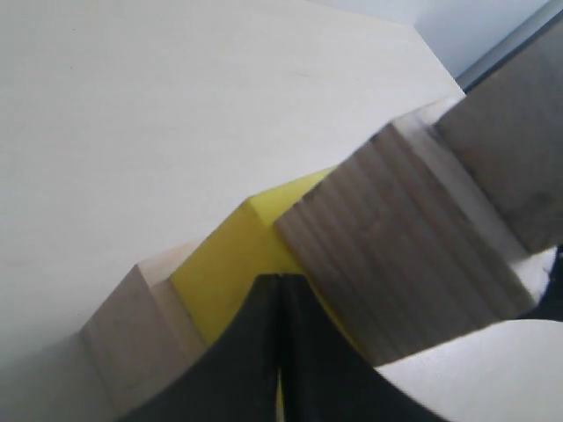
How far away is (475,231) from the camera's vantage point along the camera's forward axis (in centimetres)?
9.5

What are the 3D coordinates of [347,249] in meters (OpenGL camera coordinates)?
(0.018, -0.015, -0.115)

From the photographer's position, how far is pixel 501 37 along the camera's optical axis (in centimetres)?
116.7

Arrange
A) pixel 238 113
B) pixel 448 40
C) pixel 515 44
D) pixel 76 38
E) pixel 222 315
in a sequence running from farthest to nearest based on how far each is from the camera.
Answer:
pixel 515 44 → pixel 448 40 → pixel 238 113 → pixel 76 38 → pixel 222 315

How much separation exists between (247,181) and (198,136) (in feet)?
0.168

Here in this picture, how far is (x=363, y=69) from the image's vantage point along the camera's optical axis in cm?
59.9

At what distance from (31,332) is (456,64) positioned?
121.5 centimetres

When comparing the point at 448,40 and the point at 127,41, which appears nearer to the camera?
the point at 127,41

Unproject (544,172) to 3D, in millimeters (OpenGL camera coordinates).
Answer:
(58, 4, -96)

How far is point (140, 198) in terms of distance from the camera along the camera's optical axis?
0.898 feet

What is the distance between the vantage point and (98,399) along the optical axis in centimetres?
20.2

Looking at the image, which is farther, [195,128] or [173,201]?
[195,128]

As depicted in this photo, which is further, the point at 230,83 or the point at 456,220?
the point at 230,83

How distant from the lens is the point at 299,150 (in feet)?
1.328

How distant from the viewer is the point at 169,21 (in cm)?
39.1

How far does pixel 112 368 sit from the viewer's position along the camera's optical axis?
198 millimetres

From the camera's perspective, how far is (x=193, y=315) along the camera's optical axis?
16.4cm

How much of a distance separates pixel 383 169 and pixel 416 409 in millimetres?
55

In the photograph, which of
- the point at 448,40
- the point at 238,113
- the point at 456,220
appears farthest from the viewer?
the point at 448,40

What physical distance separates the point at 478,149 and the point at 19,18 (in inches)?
12.18

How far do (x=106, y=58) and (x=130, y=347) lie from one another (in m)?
0.223

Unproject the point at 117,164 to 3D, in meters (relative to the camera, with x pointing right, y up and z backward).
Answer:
(-0.103, 0.017, -0.277)

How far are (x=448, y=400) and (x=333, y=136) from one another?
260 millimetres
